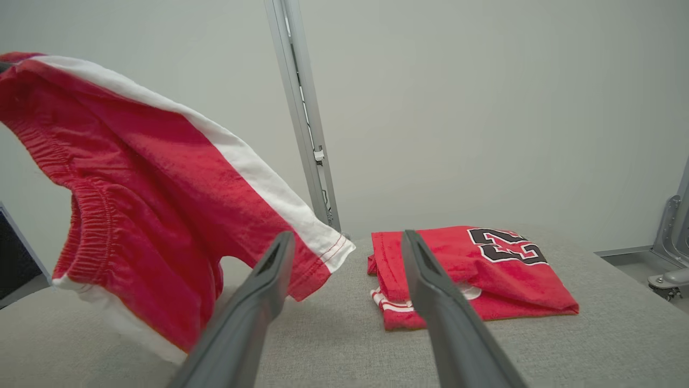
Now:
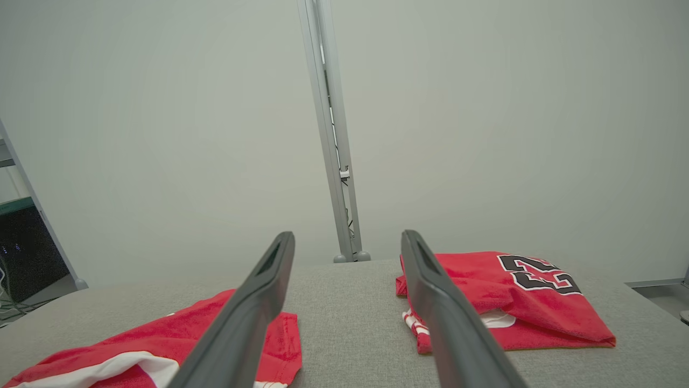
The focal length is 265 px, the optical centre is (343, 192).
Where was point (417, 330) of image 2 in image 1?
[384, 306]
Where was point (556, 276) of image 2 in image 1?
[523, 247]
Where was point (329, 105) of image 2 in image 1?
[299, 84]
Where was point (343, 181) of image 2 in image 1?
[318, 163]
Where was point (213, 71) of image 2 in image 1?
[172, 49]
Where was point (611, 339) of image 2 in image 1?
[574, 306]
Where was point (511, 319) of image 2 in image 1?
[477, 291]
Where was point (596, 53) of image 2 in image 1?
[568, 22]
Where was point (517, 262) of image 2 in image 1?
[486, 235]
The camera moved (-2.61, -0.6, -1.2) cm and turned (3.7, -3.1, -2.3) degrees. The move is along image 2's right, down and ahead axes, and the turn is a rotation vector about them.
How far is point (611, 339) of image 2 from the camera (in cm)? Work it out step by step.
Match in image 1: (574, 306)
Lens distortion: too large to triangulate
Depth by eye ≈ 24.0 cm
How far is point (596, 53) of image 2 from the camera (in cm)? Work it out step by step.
Match in image 1: (568, 22)
Lens distortion: too large to triangulate
Depth by eye ≈ 57.9 cm
